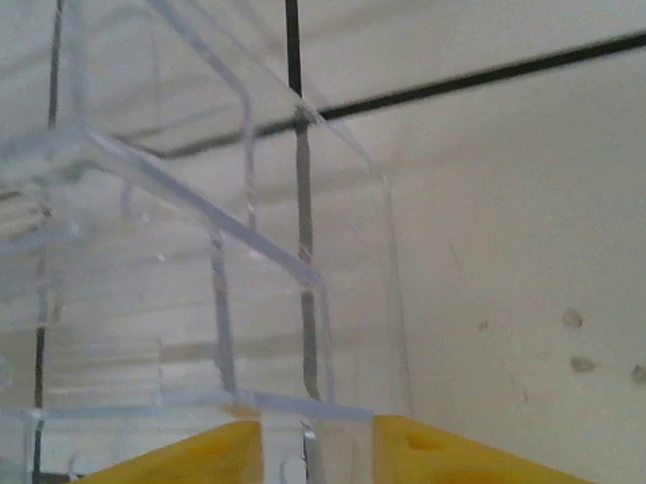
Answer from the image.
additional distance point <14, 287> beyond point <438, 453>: 11.3 centimetres
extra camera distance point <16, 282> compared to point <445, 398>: 6.6 centimetres
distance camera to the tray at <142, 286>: 16.4 centimetres
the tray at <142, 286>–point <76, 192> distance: 4.6 centimetres
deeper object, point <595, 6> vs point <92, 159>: point <92, 159>
